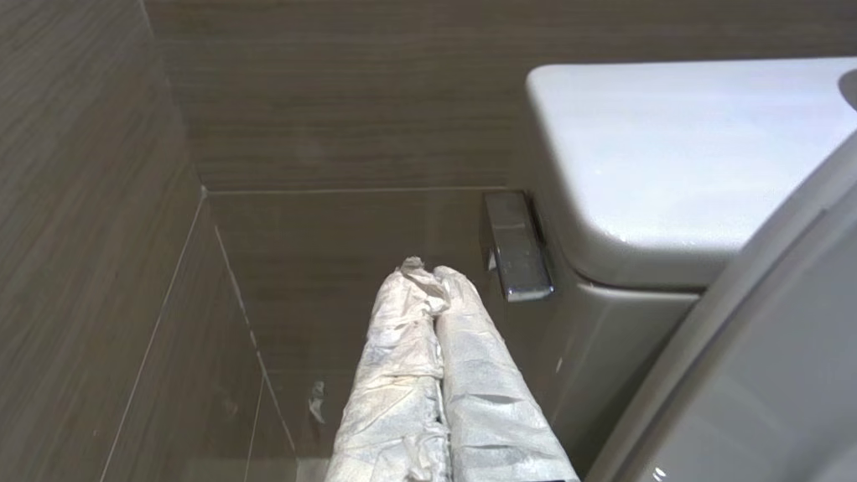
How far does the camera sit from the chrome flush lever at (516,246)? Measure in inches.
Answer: 12.4 in
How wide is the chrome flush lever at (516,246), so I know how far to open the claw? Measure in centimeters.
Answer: 2.9 cm
